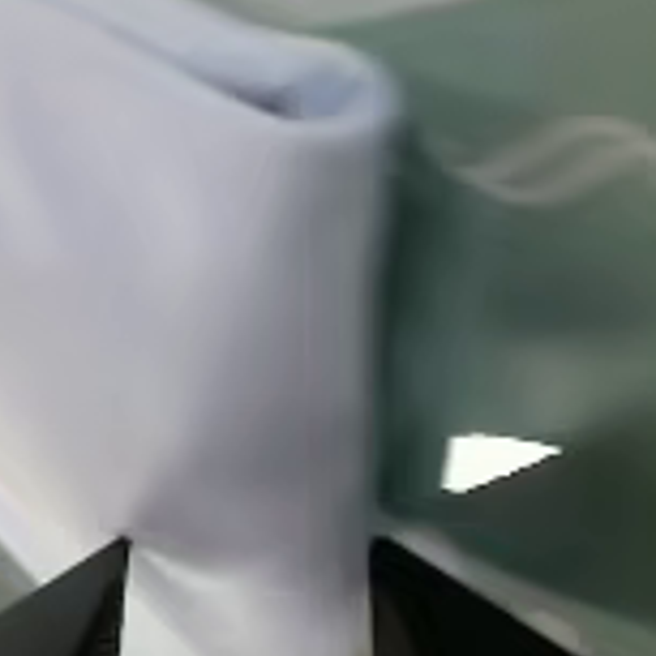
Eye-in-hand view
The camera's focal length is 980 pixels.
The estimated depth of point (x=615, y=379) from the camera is 13.2cm.
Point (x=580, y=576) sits 15.2cm from the camera.
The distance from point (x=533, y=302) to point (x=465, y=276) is 1.1cm.
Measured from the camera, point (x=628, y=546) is 14.3cm away.
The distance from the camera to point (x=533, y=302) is 13.5cm.
